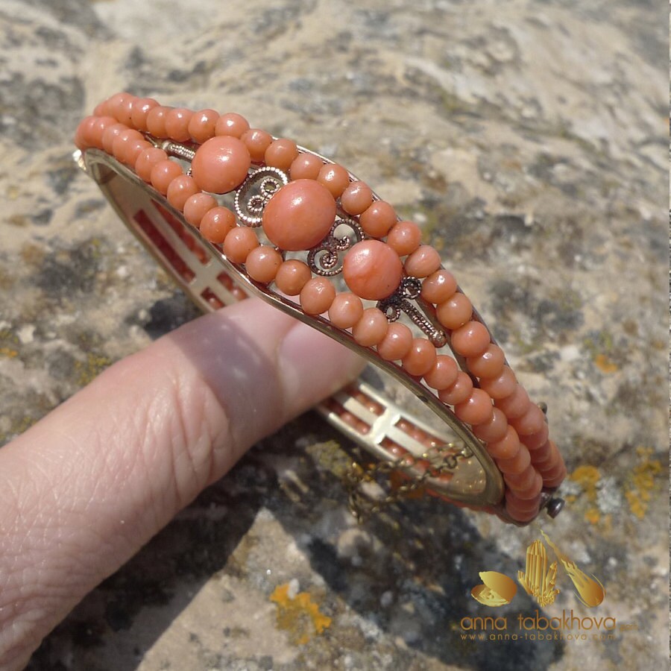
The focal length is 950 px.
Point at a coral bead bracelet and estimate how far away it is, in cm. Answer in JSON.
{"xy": [332, 287], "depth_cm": 10.2}
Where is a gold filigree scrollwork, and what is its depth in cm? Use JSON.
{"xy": [410, 309], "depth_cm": 10.5}
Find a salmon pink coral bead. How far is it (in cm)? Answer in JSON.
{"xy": [299, 215], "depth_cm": 10.1}
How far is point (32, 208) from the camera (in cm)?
14.1
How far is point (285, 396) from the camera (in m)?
0.124
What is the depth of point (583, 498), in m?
0.132
